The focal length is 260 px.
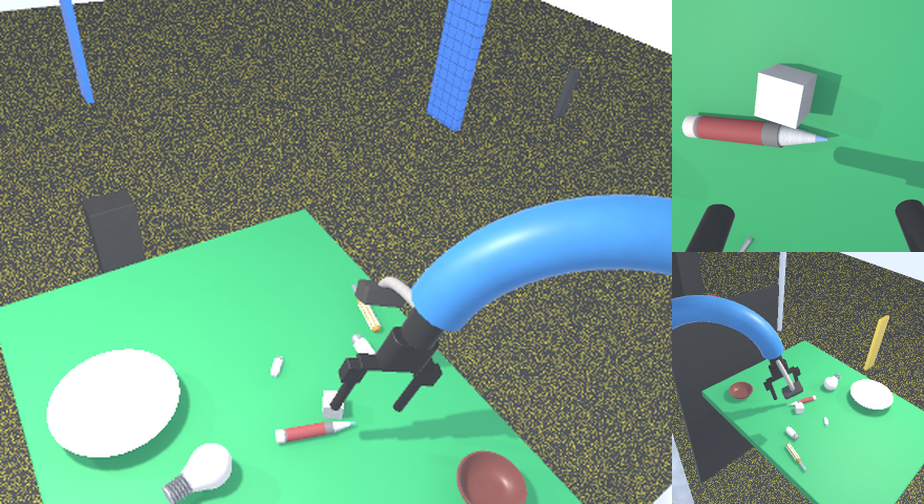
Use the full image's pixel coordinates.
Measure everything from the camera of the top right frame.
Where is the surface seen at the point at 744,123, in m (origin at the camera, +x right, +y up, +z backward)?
(-0.036, 0.002, -0.178)

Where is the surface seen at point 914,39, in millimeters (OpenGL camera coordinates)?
(61, 46, -133)

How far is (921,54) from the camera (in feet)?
0.44

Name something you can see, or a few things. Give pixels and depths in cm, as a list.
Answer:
- marker (746,132): 17.5 cm
- block (785,94): 14.2 cm

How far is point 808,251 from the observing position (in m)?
0.23

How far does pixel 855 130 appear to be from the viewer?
16.5 centimetres

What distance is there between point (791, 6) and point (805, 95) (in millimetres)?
52

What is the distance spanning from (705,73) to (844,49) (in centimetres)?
10.0

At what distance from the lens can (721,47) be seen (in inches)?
6.86

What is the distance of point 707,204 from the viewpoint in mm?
244

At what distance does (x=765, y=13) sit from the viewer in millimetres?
155

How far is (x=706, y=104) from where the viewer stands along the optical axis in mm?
198

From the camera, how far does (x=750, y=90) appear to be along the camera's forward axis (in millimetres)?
180

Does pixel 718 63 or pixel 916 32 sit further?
pixel 718 63

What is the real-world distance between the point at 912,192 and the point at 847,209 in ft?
0.16

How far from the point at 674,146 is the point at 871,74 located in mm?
173
